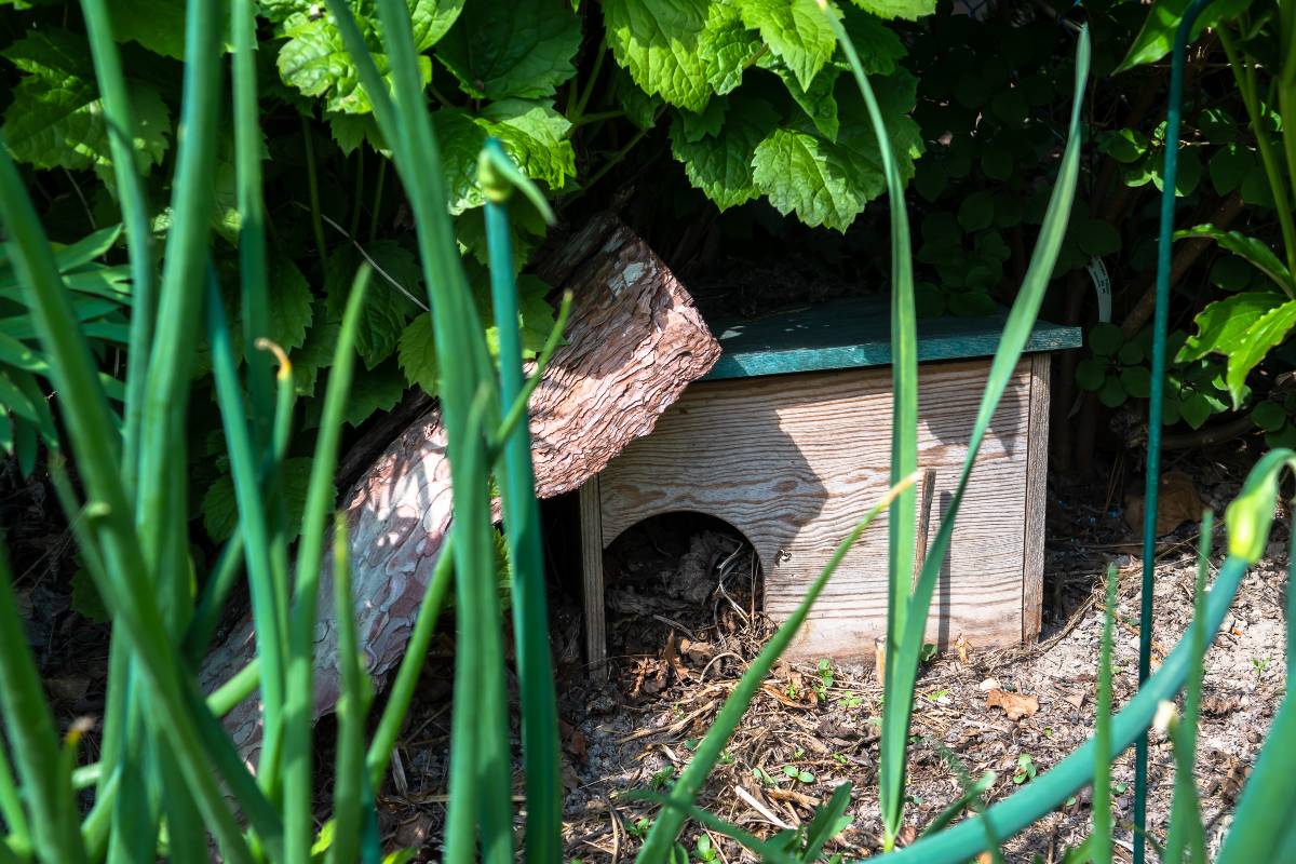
Question: What distance separates the dark green roof edge from the camera in centimetres? Round it. Just the number.
Answer: 131

Question: For a 17 centimeters opening, is the wooden nest box narrow enough?
Answer: no

Question: Determine whether the vertical wooden post at (1035, 499) is wider than 3 centimeters.
Answer: no

Question: How far does the vertical wooden post at (1035, 499) extend at its longest in centimetres? Round it. Just the number.
Answer: 23

